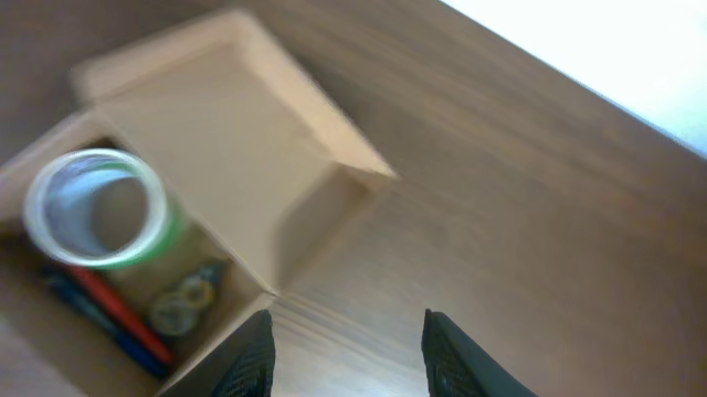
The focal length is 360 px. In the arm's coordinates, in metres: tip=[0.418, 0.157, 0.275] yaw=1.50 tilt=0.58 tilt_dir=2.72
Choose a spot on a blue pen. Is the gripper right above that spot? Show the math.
Blue pen: at (72, 296)
Spot straight below the gripper: (290, 262)
Offset right in the image ≈ -0.186 m
Offset up in the image ≈ -0.026 m
Image right, in the arm's axes = (cos(yaw), sin(yaw)) = (cos(1.50), sin(1.50)) = (0.071, 0.997)
Image up, in the arm's axes = (-sin(yaw), cos(yaw)) = (-0.997, 0.071)
Move = offset right × image right + offset up × image up = -0.186 × (0.071, 0.997) + (-0.026) × (-0.997, 0.071) = (0.013, -0.187) m
Target = tip + move = (0.418, 0.157) + (0.013, -0.187) = (0.431, -0.030) m
Length of the move = √(0.013² + (-0.187)²) = 0.187 m
Lined up (within 0.02 m)? 0.187 ≥ 0.02, so no
